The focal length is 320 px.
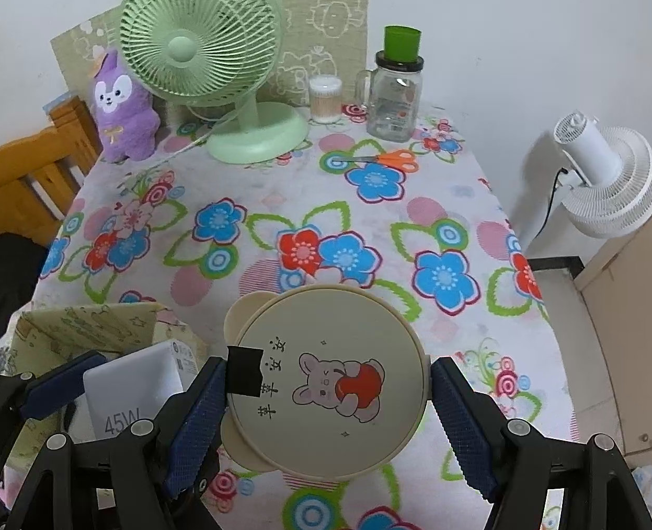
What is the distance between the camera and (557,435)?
231 millimetres

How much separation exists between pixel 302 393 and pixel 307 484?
0.188 metres

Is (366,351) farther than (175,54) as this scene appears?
No

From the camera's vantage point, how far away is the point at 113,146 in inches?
18.08

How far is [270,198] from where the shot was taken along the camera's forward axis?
41.6 cm

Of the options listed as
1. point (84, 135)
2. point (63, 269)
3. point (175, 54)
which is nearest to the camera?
point (175, 54)

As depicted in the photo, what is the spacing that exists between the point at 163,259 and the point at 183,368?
284mm

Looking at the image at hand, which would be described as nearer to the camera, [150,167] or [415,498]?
[415,498]

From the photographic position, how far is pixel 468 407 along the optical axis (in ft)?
0.263

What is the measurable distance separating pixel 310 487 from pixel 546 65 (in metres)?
0.817

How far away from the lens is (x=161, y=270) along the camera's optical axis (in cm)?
35.6

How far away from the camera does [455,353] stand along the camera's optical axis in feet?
0.958

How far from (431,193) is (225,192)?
0.930 ft

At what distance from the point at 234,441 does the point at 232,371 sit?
0.027 m

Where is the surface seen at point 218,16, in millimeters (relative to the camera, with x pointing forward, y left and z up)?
(240, 109, 253)

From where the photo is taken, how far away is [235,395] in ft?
0.346

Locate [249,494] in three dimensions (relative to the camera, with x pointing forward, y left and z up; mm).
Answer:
(222, 68, -197)

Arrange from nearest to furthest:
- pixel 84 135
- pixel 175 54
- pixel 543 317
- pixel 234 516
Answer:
1. pixel 234 516
2. pixel 175 54
3. pixel 543 317
4. pixel 84 135

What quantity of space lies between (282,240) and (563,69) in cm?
70.5

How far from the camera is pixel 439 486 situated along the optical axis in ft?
0.723

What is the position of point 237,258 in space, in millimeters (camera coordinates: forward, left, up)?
(363, 103, 8)

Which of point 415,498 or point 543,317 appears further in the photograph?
point 543,317

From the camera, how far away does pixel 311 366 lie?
10.9 cm
